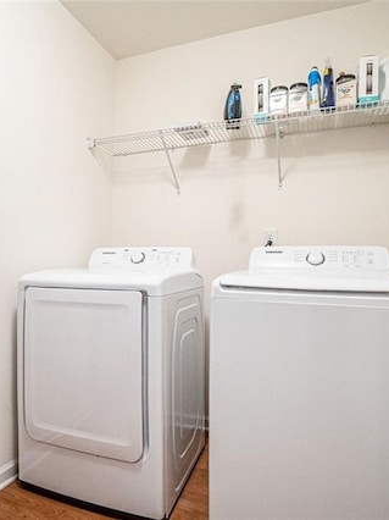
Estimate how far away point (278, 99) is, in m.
1.689
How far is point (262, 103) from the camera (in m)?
1.740
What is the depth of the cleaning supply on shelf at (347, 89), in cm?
157.8
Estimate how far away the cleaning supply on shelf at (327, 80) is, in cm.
162.6
